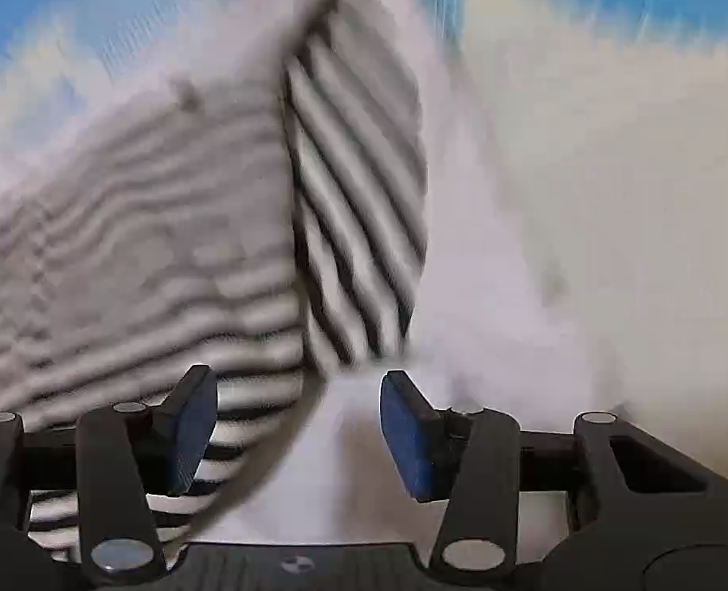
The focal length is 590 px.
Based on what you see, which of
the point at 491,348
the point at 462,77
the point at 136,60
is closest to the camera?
the point at 491,348

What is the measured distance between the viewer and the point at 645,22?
0.846 feet

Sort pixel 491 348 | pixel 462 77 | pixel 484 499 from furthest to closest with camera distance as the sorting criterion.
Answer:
pixel 462 77 > pixel 491 348 > pixel 484 499

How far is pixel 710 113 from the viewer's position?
0.769ft

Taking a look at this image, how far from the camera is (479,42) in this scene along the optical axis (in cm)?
28.6

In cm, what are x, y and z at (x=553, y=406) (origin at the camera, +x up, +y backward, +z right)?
(-4.3, -21.8, 7.3)

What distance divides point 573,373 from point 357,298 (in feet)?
0.324

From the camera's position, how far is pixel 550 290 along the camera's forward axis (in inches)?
9.26

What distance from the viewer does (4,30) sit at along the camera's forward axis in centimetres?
47.1

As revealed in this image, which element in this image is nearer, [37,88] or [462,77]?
[462,77]

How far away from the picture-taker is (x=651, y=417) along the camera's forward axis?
20.8cm

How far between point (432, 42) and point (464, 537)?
0.282 meters

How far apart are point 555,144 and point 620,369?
105 millimetres

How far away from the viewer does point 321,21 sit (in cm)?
31.4

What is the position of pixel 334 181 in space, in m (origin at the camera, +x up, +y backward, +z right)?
(0.054, -0.283, -0.014)

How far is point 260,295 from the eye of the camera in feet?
0.828

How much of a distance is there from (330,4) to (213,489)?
27.0cm

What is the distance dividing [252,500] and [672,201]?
22.0 cm

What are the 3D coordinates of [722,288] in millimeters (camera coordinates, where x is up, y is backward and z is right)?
(0, -213, 148)

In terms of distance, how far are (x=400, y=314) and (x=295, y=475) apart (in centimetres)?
8.2

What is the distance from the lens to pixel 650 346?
0.216 meters

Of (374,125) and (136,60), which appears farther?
(136,60)
